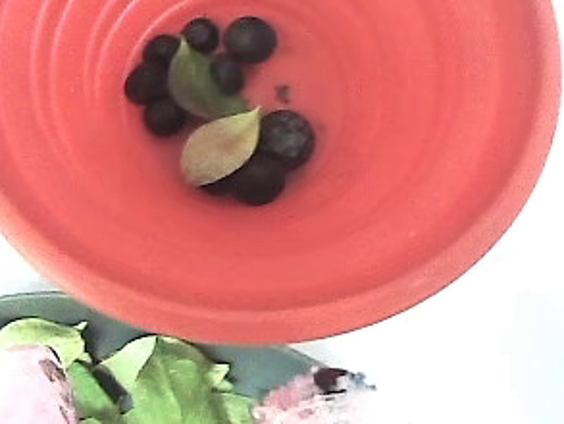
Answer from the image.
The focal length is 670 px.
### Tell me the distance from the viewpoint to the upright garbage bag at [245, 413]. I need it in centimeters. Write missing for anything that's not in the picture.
missing

### Are the camera and the blueberries at [253, 37] separated by more than 51 centimetres? Write missing for anything that's not in the picture.
No.

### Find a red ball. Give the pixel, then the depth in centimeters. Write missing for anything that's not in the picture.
missing

### Pixel [197, 133] — depth (centimeters)?
20.5 centimetres.

